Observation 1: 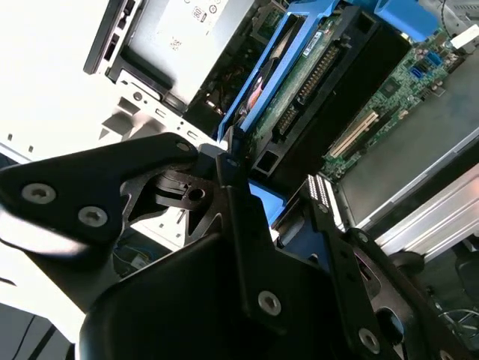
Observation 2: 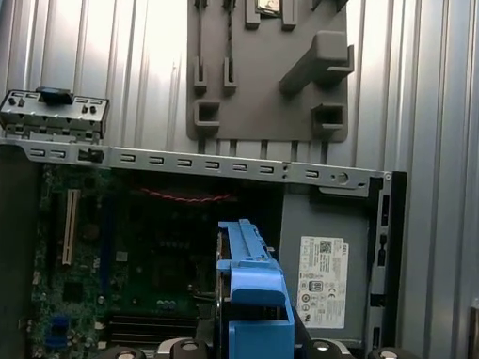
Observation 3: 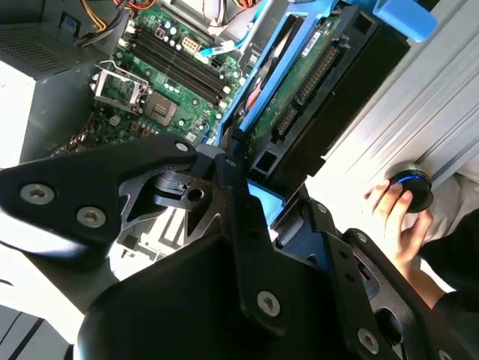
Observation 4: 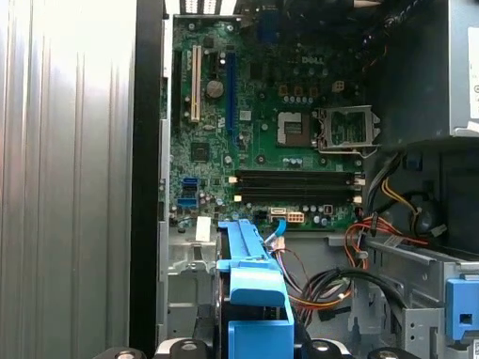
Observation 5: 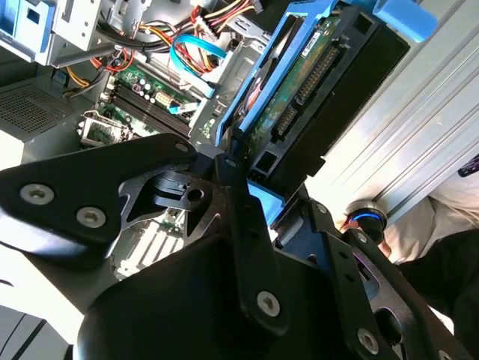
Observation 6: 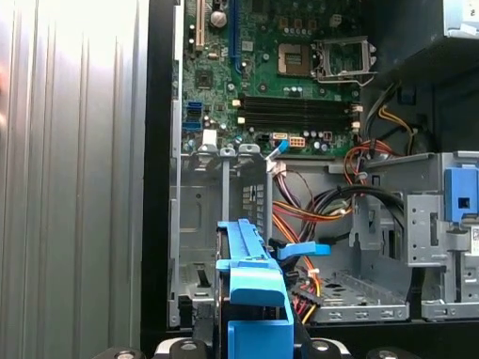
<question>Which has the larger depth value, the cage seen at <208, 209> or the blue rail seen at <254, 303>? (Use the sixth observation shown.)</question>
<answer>The cage, I'd say.</answer>
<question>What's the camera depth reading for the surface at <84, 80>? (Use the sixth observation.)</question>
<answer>It's roughly 43.6 centimetres from the lens.</answer>
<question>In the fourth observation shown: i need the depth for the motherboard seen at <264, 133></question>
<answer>Somewhere near 43.8 centimetres.</answer>
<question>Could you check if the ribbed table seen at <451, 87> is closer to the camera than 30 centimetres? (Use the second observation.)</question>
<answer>no</answer>
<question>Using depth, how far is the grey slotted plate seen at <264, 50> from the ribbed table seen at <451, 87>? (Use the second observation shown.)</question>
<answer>About 26.9 centimetres.</answer>
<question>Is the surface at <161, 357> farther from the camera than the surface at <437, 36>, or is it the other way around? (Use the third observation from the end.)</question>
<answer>The surface at <437, 36> is more distant.</answer>
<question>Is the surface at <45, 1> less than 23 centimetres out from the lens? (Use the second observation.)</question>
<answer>no</answer>
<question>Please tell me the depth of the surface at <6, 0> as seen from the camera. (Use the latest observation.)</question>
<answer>It's roughly 42.4 centimetres from the lens.</answer>
